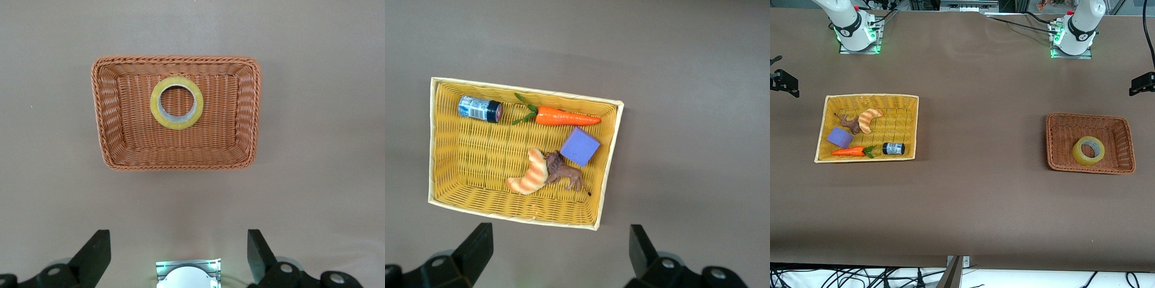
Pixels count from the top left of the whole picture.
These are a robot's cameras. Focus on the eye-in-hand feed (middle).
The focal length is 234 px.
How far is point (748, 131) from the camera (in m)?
0.548
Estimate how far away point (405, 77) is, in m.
0.530
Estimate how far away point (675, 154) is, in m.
0.557
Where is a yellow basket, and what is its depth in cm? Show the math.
Location: (438, 144)
Opposite edges: (431, 143), (609, 166)
Size in the image = √((609 - 431)² + (166 - 143)²) = 179 px
Real size ≈ 38.5 cm
Distance = focal length × real size / size in the image = 234 × 38.5 / 179 = 50.3 cm
